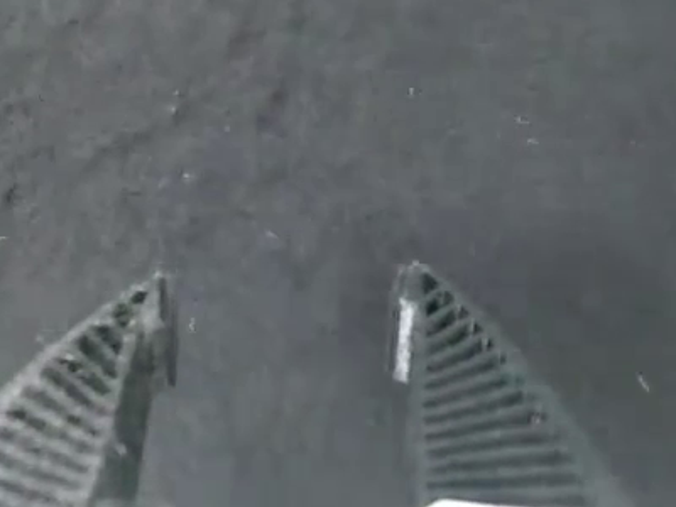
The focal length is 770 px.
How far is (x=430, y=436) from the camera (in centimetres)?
9.8

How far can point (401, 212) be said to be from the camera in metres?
0.185

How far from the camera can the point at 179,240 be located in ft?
0.587

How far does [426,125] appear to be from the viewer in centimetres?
18.6

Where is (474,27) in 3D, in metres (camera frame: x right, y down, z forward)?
(0.033, -0.055, 0.187)

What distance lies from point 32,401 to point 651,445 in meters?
0.149

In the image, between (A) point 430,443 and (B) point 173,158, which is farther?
(B) point 173,158

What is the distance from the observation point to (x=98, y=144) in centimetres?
17.6

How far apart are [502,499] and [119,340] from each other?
56 mm

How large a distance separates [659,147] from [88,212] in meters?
0.137

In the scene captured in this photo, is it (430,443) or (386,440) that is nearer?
(430,443)

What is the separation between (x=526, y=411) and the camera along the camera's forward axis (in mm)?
102

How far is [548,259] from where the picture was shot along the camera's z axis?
19.0 cm

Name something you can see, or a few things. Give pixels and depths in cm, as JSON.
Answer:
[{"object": "bench", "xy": [426, 9], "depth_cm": 18.6}]

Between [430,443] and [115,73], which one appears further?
[115,73]

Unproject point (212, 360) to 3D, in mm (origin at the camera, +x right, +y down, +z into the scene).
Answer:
(-29, 25, 180)

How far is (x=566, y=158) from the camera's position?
0.625ft

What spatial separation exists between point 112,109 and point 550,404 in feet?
0.398
